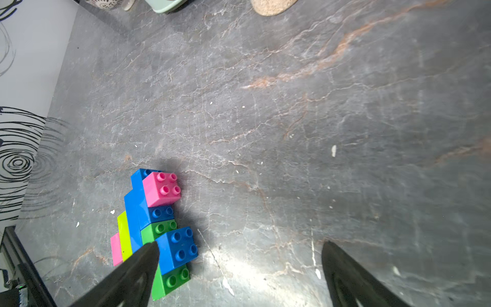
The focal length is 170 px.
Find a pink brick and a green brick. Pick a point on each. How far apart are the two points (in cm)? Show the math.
Pink brick: at (161, 188), depth ~ 18.9 cm
Green brick: at (156, 229), depth ~ 18.2 cm
Offset in the image plane ~ 3.9 cm
Depth offset = 18.9 - 18.2 = 0.7 cm
Straight-line distance = sqrt(offset in the image plane**2 + depth offset**2) = sqrt(3.9**2 + 0.7**2) = 4.0 cm
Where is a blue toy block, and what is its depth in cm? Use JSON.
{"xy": [178, 248], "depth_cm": 17.1}
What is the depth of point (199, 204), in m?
0.195
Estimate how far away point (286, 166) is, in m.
0.156
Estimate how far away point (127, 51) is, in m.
0.340
